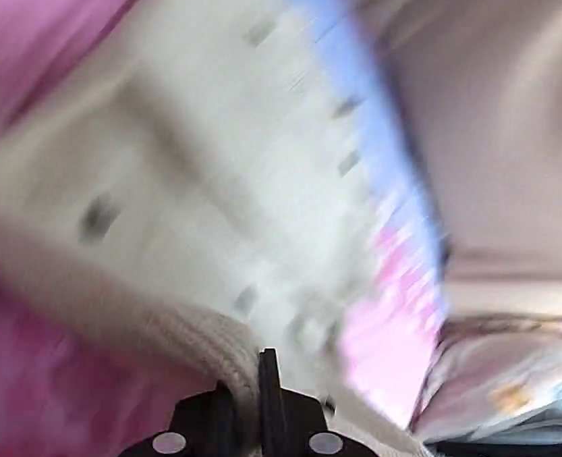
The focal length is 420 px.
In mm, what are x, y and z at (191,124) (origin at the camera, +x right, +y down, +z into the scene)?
(-65, -78, 297)

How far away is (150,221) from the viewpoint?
264mm

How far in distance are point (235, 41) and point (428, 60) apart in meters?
0.397

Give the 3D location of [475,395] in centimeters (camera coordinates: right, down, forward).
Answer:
(53.3, 43.4, 96.3)

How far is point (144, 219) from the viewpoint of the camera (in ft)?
0.847

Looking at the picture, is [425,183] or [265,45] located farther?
[425,183]

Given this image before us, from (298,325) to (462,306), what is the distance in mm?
765

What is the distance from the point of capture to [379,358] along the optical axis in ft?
2.278

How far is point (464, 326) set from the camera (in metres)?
1.080

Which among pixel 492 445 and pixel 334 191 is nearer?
pixel 334 191

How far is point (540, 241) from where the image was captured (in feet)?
2.484

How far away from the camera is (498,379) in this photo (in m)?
0.957

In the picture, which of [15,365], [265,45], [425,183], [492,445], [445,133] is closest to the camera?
[15,365]

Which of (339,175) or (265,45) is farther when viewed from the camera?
(339,175)

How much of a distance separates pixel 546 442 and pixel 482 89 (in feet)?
3.579

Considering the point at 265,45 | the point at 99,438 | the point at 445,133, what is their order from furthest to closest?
the point at 445,133
the point at 265,45
the point at 99,438

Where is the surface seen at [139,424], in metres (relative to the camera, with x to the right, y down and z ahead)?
(-0.104, 0.145, 0.270)

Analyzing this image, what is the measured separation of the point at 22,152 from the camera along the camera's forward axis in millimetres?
181

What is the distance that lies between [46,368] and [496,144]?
70.3cm

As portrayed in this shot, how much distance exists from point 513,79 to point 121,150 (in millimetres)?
550

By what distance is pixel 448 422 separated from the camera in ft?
3.154

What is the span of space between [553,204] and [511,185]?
0.320 ft

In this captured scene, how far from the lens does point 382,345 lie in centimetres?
70.5
